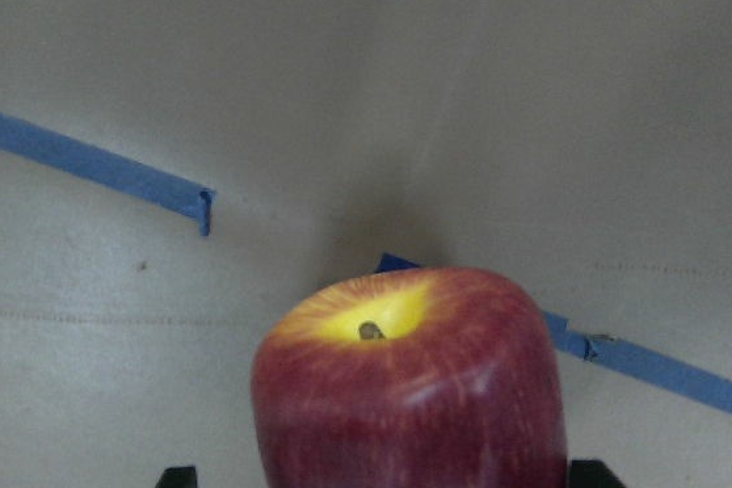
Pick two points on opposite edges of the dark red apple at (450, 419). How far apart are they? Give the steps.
Actual size ≈ 6.6 cm
Edges: (256, 419), (562, 419)
Size in the image = 562 - 256 = 306 px
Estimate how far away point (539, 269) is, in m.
0.18
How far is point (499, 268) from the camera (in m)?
0.18
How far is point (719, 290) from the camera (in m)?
0.18
